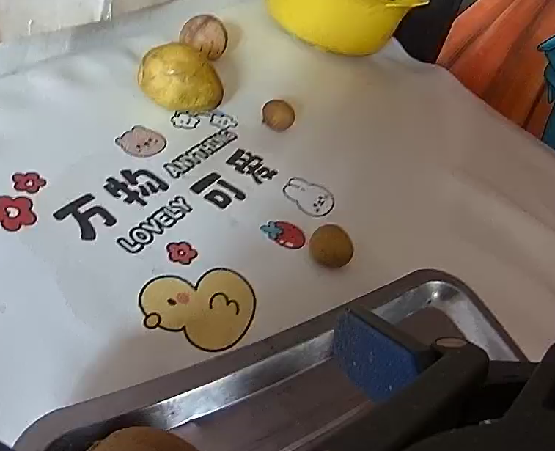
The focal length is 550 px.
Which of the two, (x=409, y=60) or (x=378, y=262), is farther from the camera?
(x=409, y=60)

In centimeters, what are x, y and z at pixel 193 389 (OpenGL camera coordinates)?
(-3.5, -7.2, -23.0)

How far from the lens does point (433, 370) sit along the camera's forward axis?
0.096 m

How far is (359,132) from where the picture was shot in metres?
0.519

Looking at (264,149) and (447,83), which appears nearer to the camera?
(264,149)

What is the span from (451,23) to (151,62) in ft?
2.255

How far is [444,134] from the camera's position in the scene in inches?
23.06

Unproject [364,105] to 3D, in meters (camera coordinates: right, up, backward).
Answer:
(0.096, 0.125, -0.569)

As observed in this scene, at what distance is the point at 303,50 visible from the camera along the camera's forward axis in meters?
0.623

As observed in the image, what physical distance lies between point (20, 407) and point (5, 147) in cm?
19.4

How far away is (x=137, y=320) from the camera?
28.0cm

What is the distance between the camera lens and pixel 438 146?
558mm

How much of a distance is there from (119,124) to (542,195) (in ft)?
1.517

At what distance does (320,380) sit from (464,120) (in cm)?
46.2

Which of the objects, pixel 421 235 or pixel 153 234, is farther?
pixel 421 235

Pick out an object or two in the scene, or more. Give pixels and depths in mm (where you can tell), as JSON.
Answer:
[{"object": "yellow lemon-like fruit", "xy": [182, 75], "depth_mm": 408}, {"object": "small brown fruit", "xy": [331, 246], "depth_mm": 355}, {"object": "brown kiwi", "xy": [140, 442]}, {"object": "round tan fruit", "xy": [203, 34]}, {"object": "yellow bowl", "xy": [334, 7], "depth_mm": 572}]

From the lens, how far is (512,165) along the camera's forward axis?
0.594m

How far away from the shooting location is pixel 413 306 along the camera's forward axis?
1.115ft
